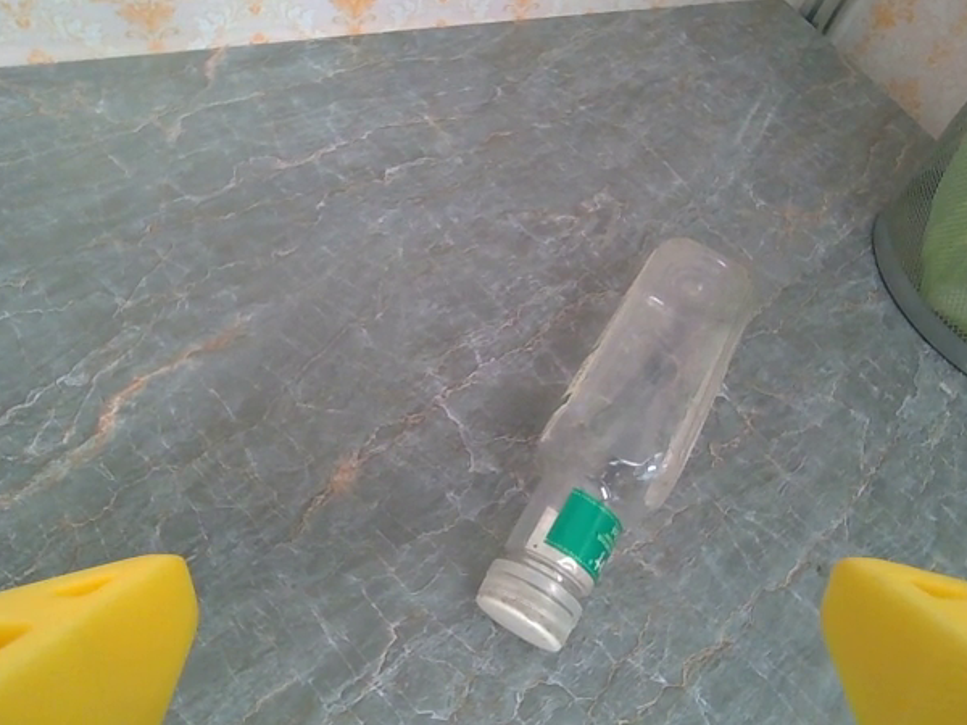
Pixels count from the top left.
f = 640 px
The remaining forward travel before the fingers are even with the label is 129mm.
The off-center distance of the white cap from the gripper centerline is 7mm to the right.
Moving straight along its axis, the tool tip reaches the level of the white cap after 108mm.
